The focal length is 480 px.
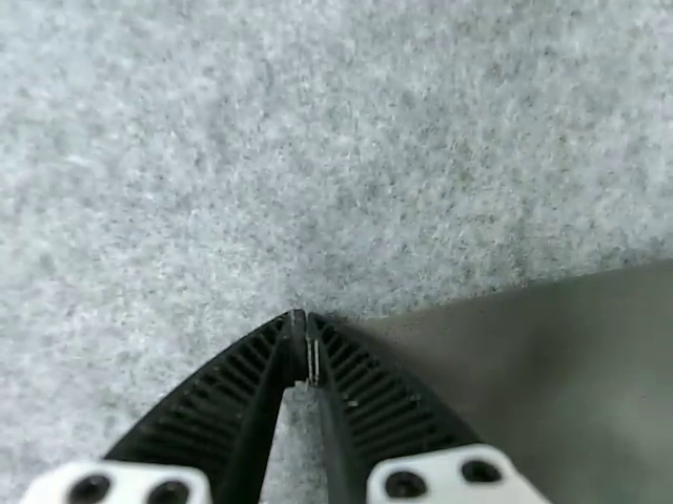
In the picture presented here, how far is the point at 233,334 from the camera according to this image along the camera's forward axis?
0.436 ft

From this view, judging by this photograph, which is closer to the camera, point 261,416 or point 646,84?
point 261,416

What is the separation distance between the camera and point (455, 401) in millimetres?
136

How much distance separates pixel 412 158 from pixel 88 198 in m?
0.085

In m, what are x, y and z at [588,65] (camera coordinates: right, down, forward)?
(0.072, -0.049, 0.131)

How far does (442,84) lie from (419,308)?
0.062 m

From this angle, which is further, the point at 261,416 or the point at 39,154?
the point at 39,154

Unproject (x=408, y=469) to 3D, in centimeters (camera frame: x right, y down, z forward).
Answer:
(1.3, 3.5, 7.4)

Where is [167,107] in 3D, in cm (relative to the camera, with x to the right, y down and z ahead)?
(-3.9, -3.5, 12.1)

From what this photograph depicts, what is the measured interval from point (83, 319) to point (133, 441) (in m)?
0.057

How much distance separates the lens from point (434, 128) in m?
0.130

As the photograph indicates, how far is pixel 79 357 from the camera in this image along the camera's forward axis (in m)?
0.130

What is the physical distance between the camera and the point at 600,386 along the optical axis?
139 millimetres

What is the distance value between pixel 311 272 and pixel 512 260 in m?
0.059

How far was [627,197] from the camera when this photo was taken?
0.139 meters

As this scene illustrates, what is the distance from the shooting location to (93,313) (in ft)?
0.419

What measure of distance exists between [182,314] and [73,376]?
34 mm

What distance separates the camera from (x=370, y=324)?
13.7 centimetres

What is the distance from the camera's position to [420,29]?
125mm

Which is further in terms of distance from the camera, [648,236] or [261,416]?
[648,236]

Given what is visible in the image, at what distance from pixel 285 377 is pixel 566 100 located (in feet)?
0.347
